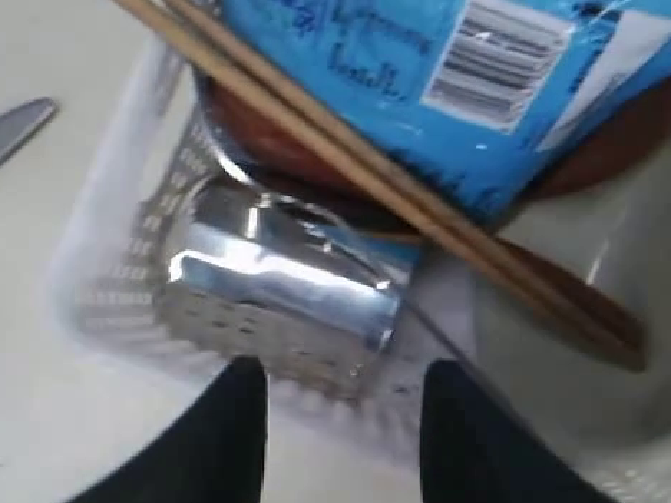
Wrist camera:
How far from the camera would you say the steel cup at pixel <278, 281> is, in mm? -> 239 millimetres
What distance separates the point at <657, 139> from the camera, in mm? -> 234 millimetres
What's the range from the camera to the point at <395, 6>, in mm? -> 180 millimetres
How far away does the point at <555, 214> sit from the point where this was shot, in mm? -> 279 millimetres
